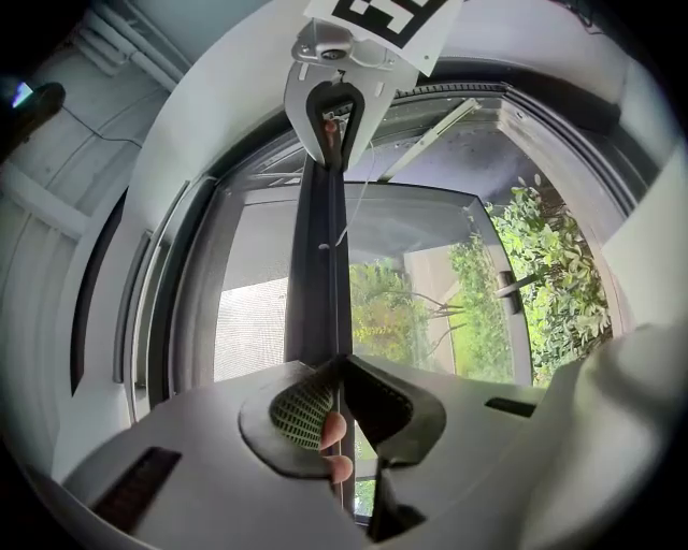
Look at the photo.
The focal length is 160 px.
Relative to the camera, the bar at (318, 269) sits at a depth of 12.7 centimetres.
In the comparison between the spot at pixel (471, 356) and the spot at pixel (371, 362), the closer to the camera is the spot at pixel (371, 362).
The distance between the camera and the spot at pixel (226, 312) comes out to 31.0 centimetres.
